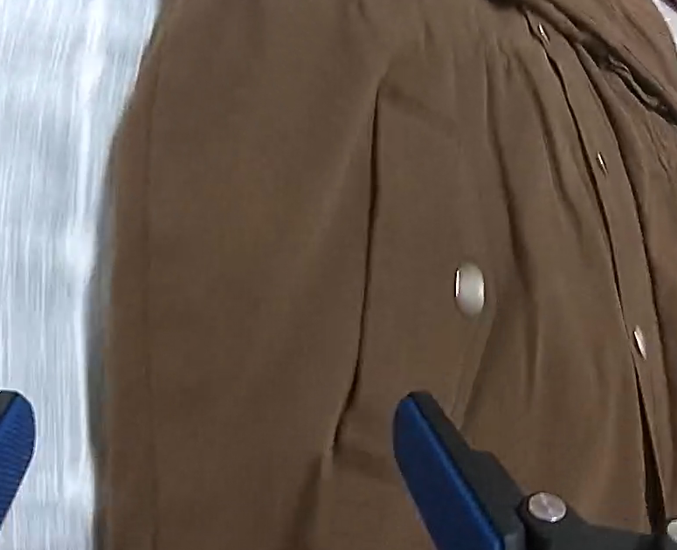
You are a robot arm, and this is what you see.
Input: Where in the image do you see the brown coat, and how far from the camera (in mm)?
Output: <407, 235>, 191 mm
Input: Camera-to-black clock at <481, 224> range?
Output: not in view
